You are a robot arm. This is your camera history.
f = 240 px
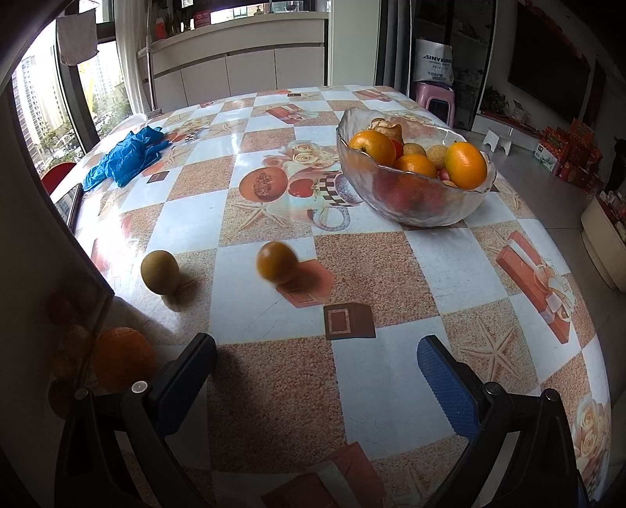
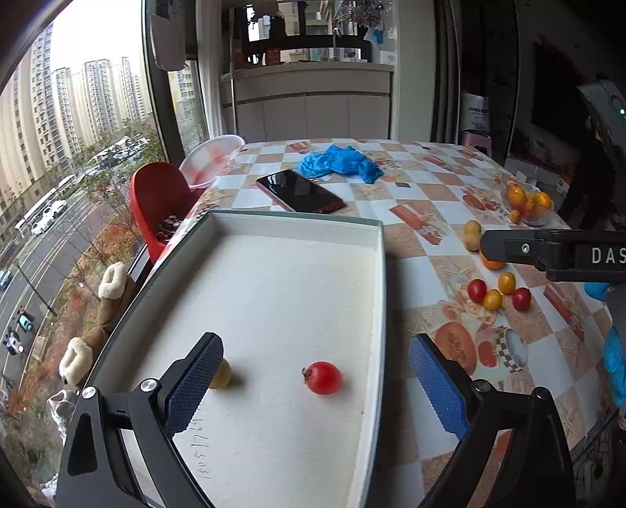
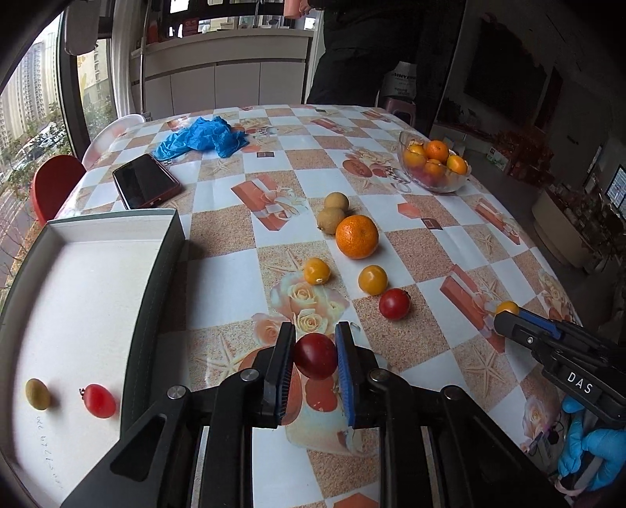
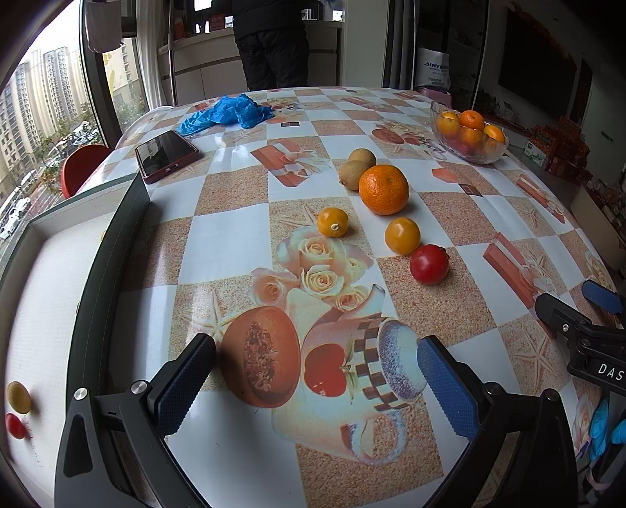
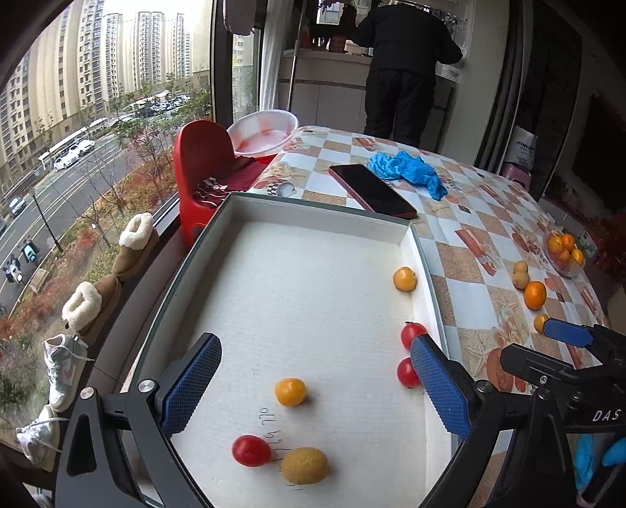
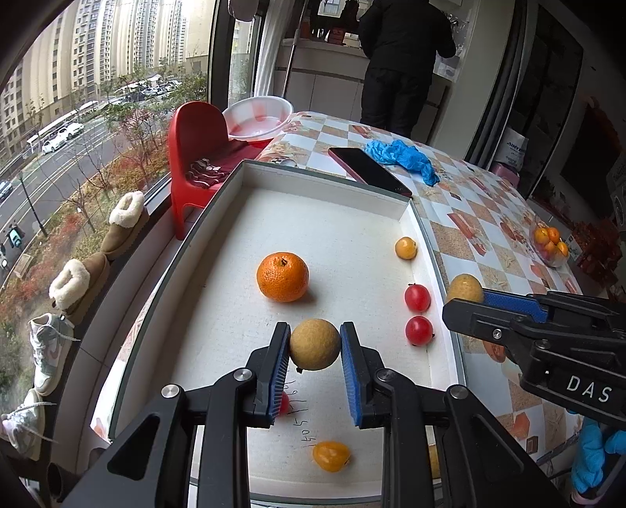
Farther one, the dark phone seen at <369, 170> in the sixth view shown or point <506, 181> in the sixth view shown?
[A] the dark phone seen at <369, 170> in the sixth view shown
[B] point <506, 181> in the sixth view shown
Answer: B
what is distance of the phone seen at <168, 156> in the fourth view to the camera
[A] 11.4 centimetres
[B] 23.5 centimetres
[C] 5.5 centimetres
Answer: B
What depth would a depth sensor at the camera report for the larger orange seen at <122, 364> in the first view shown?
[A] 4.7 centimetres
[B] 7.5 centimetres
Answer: B
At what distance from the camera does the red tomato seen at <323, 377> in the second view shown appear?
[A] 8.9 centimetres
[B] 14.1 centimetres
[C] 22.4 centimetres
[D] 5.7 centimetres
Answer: B
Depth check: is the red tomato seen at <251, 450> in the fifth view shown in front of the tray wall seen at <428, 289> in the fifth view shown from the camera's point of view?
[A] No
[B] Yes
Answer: B
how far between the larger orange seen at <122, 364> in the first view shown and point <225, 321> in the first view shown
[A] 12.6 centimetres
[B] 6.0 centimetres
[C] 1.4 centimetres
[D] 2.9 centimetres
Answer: B
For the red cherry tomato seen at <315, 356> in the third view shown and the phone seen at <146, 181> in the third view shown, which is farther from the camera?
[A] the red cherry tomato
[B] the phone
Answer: B
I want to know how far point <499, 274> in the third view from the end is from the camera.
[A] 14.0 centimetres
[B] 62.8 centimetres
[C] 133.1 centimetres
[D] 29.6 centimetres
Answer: A
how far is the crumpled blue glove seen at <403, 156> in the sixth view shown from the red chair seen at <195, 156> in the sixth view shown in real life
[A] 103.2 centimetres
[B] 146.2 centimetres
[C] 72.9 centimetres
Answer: C
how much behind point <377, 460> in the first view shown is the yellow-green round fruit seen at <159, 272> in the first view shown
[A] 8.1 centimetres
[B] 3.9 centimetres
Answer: B
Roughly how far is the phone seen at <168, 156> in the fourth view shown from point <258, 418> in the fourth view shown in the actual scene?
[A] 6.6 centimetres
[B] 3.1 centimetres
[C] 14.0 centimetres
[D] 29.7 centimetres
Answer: D
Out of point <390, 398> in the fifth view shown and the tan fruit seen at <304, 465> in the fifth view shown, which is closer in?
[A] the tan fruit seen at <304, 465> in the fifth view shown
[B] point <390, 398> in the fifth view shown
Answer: A
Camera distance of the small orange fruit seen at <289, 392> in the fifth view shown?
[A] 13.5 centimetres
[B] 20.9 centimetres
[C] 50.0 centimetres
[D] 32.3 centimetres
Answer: A
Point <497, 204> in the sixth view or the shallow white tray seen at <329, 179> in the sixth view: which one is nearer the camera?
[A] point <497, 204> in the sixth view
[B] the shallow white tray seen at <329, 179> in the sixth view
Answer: B
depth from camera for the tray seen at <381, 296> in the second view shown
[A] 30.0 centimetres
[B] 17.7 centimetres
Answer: B
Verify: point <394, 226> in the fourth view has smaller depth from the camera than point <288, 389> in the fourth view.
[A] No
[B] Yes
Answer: A
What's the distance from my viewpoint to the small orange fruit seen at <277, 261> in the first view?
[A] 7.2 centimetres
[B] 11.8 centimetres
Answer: B
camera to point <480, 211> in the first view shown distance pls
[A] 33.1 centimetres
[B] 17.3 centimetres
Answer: B
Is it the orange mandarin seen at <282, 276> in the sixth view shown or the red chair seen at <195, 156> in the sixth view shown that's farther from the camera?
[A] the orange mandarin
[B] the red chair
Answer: B
